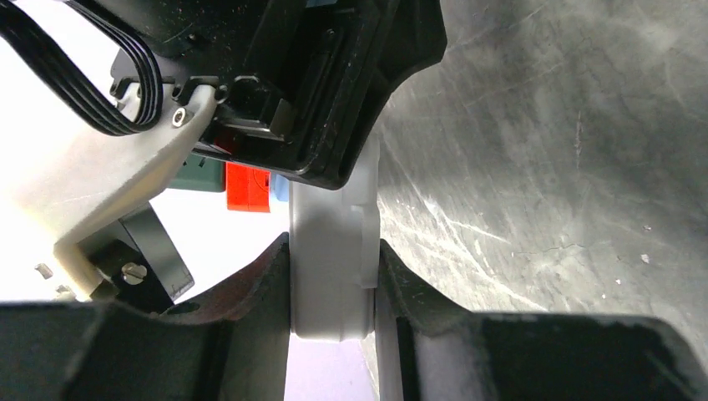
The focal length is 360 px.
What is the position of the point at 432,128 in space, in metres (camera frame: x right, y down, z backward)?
(0.052, -0.048, -0.233)

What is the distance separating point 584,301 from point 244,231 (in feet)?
1.927

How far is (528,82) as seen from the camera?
0.150 metres

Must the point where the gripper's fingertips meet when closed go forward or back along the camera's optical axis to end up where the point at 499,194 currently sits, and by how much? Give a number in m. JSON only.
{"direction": "forward", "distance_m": 0.037}

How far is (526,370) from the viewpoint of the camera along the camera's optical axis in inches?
1.22

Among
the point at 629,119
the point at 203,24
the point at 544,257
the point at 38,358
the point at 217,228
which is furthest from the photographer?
the point at 217,228

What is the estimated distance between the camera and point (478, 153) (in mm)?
194

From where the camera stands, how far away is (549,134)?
146mm

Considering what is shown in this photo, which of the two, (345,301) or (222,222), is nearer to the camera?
(345,301)

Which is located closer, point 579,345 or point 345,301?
point 579,345

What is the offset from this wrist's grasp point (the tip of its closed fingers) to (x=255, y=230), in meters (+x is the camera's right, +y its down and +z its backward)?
(-0.174, 0.033, -0.513)

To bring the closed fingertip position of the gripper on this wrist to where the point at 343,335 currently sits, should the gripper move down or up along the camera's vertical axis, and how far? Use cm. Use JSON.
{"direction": "down", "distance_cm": 2.8}

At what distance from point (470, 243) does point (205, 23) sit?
0.187m

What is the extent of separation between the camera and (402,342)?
6.6 centimetres

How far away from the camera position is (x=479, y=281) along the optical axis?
8.80 inches

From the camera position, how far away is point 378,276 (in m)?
0.120

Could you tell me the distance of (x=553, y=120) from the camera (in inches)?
5.63

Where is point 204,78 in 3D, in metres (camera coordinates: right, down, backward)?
(-0.038, -0.032, -0.092)

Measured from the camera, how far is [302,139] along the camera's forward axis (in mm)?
90

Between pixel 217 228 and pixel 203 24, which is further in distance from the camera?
pixel 217 228

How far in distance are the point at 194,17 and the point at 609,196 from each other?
144 mm

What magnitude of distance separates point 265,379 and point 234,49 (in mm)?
81

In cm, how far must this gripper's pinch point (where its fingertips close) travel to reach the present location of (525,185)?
9.1

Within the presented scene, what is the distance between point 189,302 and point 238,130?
0.149 feet

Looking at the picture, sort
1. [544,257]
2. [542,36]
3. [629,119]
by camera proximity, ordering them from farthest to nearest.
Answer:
[544,257]
[542,36]
[629,119]

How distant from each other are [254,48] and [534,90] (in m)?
0.117

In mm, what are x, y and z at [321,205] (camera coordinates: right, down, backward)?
(-10, 1, -118)
